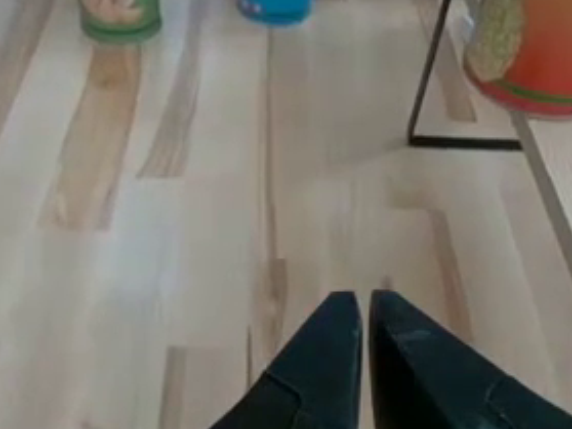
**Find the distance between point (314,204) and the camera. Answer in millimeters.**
450 millimeters

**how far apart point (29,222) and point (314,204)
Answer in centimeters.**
18.0 centimeters

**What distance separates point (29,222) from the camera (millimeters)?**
418 millimeters

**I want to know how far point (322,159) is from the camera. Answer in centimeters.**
48.1 centimeters

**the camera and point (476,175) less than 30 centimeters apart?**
nope

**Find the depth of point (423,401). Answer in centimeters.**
7.3 centimeters

